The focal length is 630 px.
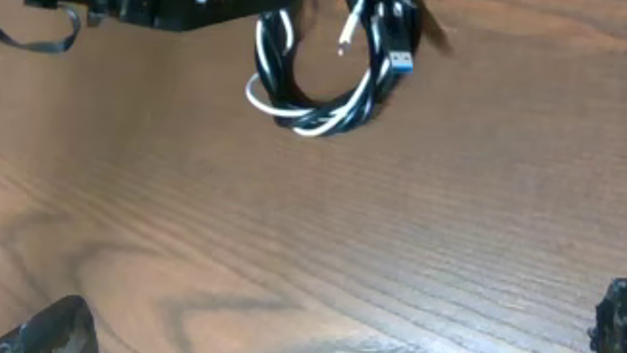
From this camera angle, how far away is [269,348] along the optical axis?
1.308 feet

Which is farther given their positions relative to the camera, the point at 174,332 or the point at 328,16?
the point at 174,332

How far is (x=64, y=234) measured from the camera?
19.96 inches

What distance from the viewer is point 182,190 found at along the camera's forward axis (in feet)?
1.47

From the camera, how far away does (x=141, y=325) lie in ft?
1.50

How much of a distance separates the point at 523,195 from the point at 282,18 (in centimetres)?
18.2

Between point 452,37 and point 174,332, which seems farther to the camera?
point 174,332

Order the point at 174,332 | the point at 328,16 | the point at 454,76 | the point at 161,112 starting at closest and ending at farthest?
the point at 454,76, the point at 328,16, the point at 174,332, the point at 161,112

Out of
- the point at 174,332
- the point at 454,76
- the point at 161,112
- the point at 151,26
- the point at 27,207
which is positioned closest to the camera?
the point at 151,26

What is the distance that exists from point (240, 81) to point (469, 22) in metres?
0.16

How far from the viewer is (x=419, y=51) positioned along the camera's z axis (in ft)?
1.20

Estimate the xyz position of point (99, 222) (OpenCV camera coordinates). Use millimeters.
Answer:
(-164, 35, 489)

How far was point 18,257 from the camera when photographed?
0.53 m

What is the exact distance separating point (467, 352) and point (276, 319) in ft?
0.40

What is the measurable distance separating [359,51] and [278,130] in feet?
0.24

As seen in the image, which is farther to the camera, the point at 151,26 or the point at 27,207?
the point at 27,207

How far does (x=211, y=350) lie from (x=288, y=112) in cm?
16.4

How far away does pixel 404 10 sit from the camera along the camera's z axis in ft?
1.17

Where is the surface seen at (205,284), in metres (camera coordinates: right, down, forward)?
(-0.072, 0.072, 0.429)

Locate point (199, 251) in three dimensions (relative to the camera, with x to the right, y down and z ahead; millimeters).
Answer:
(-77, 51, 435)

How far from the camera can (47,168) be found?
0.53 m

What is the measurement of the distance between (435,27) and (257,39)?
11.3 cm

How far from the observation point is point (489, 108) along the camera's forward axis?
340 mm
